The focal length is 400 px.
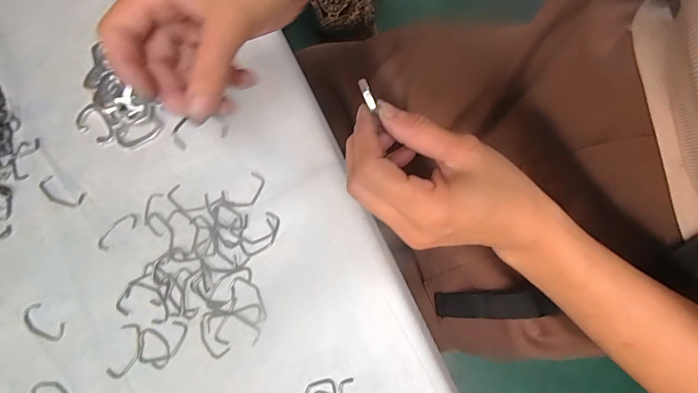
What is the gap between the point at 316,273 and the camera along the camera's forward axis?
318 millimetres

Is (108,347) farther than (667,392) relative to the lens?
Yes

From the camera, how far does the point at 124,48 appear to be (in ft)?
0.669

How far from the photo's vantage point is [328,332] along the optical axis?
30.7 cm

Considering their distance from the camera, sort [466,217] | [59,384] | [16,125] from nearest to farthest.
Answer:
1. [466,217]
2. [59,384]
3. [16,125]

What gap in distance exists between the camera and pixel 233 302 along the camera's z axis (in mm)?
313

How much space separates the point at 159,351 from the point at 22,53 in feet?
0.963

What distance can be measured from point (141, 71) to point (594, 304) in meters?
0.285

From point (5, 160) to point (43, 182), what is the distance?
0.144 ft

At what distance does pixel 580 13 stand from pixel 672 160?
173 mm

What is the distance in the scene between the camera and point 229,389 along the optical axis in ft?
0.987

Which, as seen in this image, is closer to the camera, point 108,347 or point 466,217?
point 466,217

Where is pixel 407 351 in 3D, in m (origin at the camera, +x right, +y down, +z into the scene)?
(0.045, 0.119, 0.304)

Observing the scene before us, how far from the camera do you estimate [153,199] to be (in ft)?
1.084

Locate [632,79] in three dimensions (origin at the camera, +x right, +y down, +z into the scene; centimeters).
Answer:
(21.3, -8.8, 29.7)

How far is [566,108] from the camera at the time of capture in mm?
327

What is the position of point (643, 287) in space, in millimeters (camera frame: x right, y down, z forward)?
(171, 53, 230)

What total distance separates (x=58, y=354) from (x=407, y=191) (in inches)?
11.82

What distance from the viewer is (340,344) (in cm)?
30.5

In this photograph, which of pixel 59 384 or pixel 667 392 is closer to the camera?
pixel 667 392

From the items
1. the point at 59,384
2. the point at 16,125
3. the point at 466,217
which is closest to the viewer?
the point at 466,217

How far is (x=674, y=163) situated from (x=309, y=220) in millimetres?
266

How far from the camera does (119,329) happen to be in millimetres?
307
